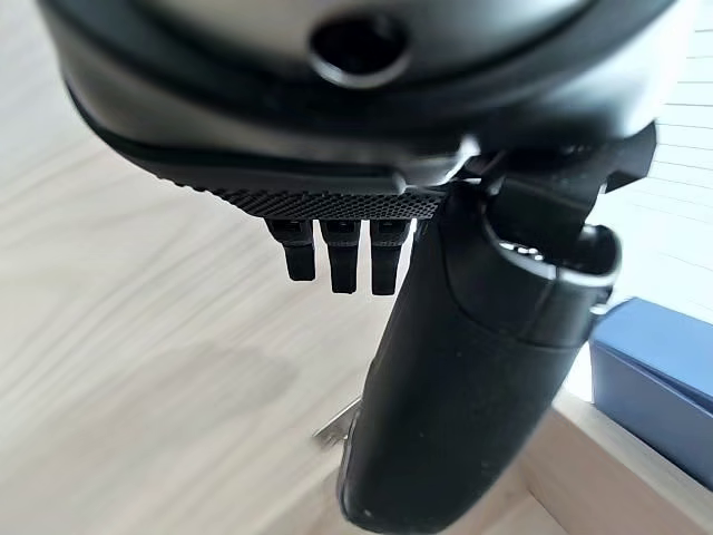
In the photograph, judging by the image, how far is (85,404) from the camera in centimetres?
20.8

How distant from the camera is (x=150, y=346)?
212 mm

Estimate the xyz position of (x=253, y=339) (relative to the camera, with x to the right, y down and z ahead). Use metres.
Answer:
(-0.081, 0.041, 0.231)

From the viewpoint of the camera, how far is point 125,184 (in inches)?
7.42

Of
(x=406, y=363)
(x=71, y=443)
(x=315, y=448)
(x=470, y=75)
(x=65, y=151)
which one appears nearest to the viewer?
(x=470, y=75)

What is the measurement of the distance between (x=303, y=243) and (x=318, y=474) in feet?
0.702

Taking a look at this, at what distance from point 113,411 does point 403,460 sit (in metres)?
0.224

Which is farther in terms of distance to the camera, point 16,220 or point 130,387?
point 130,387

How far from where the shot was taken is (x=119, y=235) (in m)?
0.193

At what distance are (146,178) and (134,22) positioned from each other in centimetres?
18.4

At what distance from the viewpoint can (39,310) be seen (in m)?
0.190

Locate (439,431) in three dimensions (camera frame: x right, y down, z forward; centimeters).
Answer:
(1.4, 3.2, 7.1)

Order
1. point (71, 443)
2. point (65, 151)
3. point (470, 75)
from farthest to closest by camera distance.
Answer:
point (71, 443), point (65, 151), point (470, 75)

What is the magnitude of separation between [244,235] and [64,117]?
105 mm

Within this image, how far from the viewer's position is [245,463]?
0.826 feet

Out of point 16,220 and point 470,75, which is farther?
point 16,220

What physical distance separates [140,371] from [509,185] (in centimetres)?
24.3

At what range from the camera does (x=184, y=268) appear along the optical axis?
0.207 metres

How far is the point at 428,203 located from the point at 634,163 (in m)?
0.047

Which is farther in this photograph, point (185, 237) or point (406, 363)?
point (185, 237)

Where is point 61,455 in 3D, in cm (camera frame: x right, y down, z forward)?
(-19.5, 11.1, 21.0)

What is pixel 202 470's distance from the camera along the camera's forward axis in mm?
242

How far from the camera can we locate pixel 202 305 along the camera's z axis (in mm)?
215
